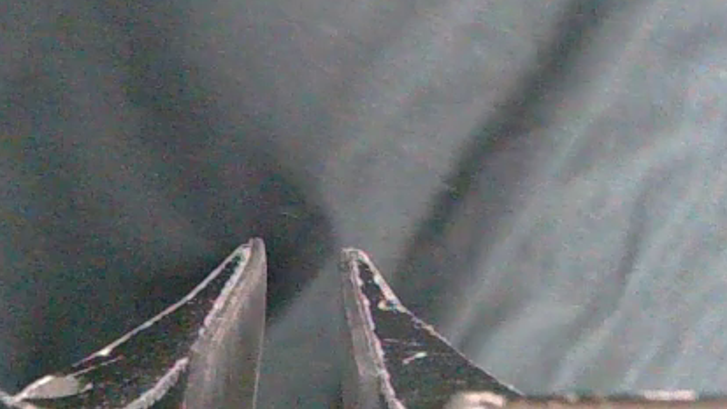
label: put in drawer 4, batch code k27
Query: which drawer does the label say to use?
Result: the label says drawer 4.
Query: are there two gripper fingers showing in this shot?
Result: yes, two dark fingers with worn, pale edges poke up from the bottom.
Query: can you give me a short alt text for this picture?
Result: a robot gripper's two pointed fingers in front of folded grey-green fabric.
Query: how much distance between gripper fingers and the point near (471, 20)
Report lengths in meters. Leave out the unit.
Result: 0.071
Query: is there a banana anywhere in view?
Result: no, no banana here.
